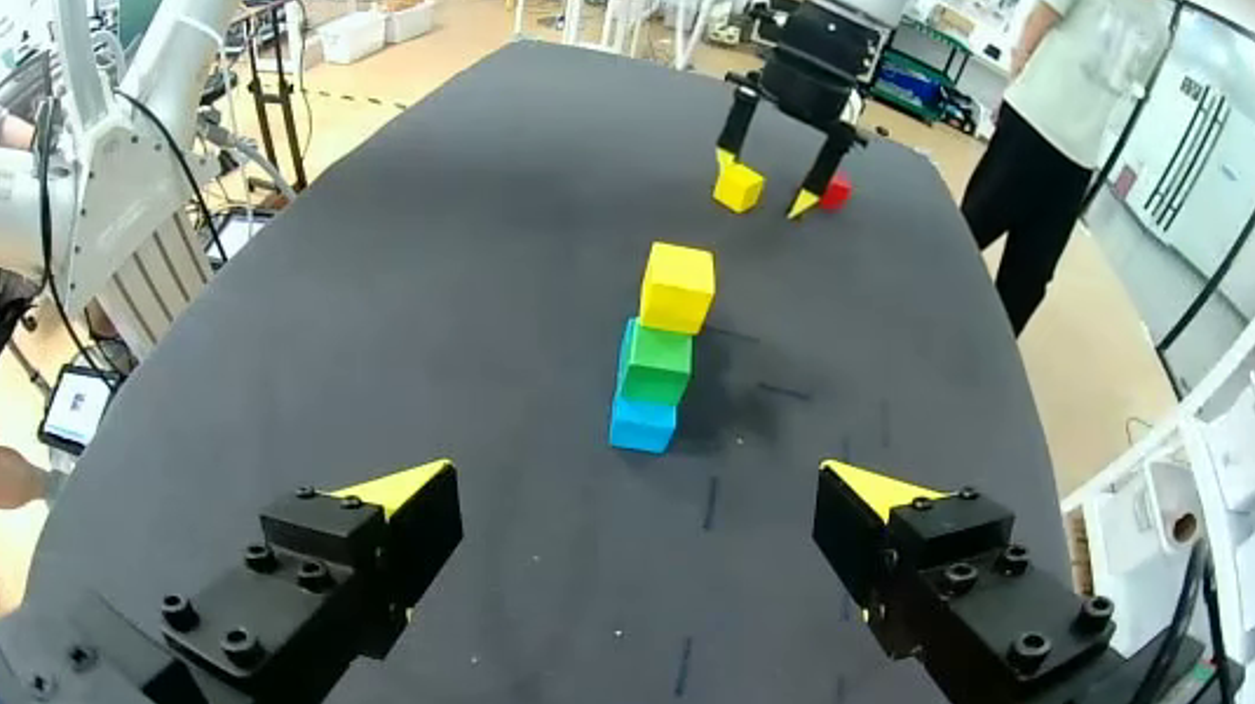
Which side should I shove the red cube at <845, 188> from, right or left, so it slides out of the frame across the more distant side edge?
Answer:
right
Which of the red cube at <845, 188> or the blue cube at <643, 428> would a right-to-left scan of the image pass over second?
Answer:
the blue cube
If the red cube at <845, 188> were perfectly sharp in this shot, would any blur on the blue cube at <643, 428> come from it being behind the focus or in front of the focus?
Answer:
in front of the focus
